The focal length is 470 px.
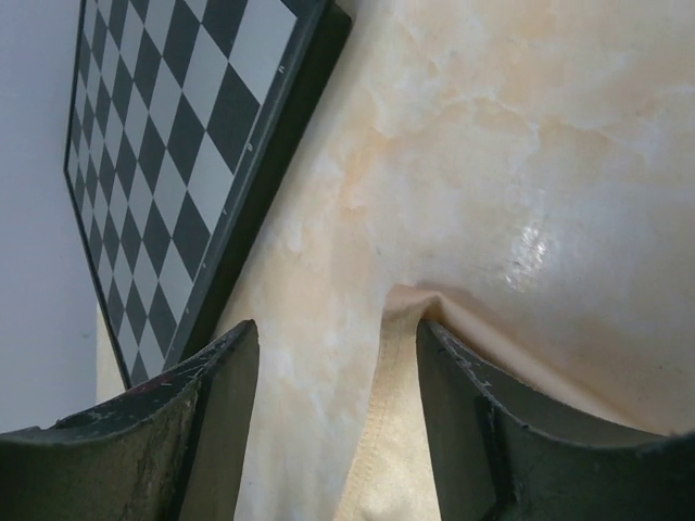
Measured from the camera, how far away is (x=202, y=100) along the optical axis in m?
0.225

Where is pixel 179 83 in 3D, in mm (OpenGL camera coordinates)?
(-87, 92, -244)

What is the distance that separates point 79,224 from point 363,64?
14.53 inches

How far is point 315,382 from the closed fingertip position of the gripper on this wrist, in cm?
6.5

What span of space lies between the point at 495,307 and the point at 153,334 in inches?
9.33

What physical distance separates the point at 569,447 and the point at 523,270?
0.275 ft

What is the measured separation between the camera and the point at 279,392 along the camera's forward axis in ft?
0.748

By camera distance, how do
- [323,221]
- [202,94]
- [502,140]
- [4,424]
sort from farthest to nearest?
[4,424]
[202,94]
[323,221]
[502,140]

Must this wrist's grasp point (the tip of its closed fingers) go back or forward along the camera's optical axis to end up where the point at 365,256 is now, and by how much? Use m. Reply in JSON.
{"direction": "forward", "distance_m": 0.027}

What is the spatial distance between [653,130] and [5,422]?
2.153ft

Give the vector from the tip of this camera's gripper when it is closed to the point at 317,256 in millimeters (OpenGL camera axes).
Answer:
(-9, 23, -49)

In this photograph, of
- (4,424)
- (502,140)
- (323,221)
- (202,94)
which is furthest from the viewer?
(4,424)

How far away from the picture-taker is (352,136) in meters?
0.177

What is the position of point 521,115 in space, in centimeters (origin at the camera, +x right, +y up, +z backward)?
(4.7, 3.9, -12.6)

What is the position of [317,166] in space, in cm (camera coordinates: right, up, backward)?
(-1.2, 3.9, -19.5)

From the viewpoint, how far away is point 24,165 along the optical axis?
1.512 ft

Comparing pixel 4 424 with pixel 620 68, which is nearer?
pixel 620 68

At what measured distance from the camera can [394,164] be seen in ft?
0.532

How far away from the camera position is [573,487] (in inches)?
1.96

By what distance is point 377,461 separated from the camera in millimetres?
177

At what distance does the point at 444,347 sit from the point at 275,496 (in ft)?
0.553

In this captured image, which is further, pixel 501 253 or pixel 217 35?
pixel 217 35

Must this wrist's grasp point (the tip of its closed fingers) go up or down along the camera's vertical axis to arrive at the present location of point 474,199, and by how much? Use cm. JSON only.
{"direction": "up", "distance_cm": 4.0}

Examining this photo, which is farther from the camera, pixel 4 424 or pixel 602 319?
pixel 4 424

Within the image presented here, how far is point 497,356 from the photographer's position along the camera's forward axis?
0.439 feet

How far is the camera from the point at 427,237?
6.02 inches

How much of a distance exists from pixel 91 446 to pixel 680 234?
0.114 m
